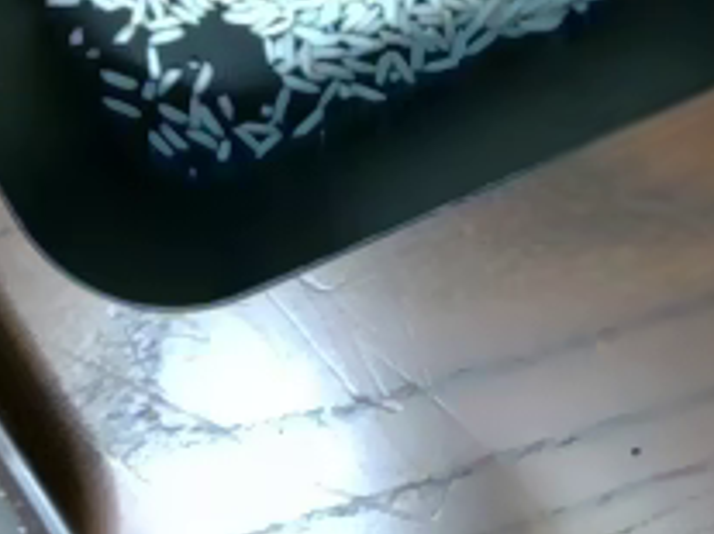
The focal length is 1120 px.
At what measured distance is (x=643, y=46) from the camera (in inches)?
7.26

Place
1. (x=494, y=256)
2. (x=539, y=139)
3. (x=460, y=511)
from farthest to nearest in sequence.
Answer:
(x=460, y=511) → (x=494, y=256) → (x=539, y=139)

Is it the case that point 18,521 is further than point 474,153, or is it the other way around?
point 18,521

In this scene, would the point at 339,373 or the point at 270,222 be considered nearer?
the point at 270,222

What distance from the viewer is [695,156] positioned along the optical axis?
0.21 metres

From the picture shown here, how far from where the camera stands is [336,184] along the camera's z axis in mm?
193

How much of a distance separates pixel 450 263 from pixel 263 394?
0.152ft

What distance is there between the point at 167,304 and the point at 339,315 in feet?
0.19

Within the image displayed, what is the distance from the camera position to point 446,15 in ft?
0.64

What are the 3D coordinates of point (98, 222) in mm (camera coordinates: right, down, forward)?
(-43, -7, 184)

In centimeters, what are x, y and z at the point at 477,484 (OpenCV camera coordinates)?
(2.5, 4.5, 23.6)

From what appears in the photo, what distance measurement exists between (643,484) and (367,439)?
5.9 cm

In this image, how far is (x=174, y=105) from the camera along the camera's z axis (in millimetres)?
201

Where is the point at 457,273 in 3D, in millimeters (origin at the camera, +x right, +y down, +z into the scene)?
(19, 1, 219)

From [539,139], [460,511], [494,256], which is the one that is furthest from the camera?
[460,511]

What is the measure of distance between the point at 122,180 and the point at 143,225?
13 mm

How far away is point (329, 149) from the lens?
202 millimetres

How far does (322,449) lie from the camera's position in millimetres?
232

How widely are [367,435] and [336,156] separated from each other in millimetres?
62

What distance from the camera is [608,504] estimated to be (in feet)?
0.78

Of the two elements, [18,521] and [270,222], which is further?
[18,521]

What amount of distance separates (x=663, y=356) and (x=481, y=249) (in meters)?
0.04

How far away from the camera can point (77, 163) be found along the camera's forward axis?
19.0cm
